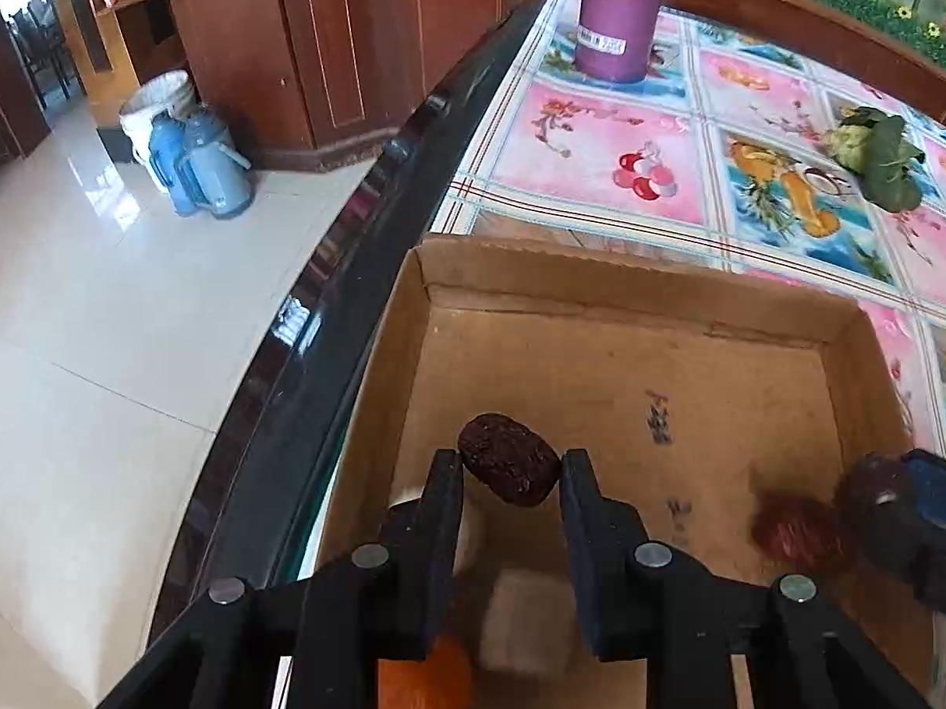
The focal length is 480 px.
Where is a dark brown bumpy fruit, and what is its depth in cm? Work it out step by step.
Location: (508, 458)
Edges: (466, 423), (551, 493)
Size in the image = √((551 - 466)² + (493 - 423)²) = 110 px
Physical size ≈ 2.9 cm
Depth = focal length × physical size / size in the image = 480 × 2.9 / 110 = 12.7 cm
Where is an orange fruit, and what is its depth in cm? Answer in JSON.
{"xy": [423, 690], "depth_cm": 10.2}
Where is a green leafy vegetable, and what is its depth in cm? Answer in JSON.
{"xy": [876, 153], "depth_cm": 27.1}
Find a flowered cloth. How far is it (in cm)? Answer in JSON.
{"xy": [748, 141], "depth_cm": 31.4}
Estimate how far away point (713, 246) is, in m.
0.245
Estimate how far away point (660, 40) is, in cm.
39.9
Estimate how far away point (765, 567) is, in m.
0.149
